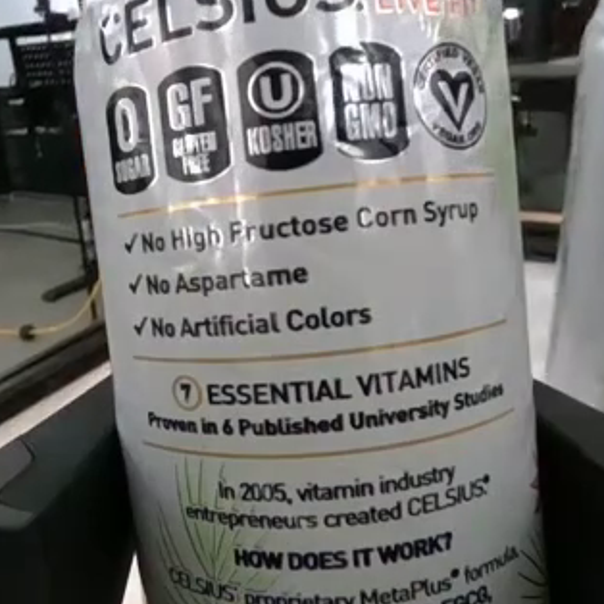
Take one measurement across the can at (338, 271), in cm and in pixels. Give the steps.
True size ≈ 4.8 cm
Edges: (105, 289), (521, 257)
Size in pixels = √((521 - 105)² + (289 - 257)²) = 417 px
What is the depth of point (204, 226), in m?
0.063
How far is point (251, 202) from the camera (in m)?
0.062
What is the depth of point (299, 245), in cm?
6.1
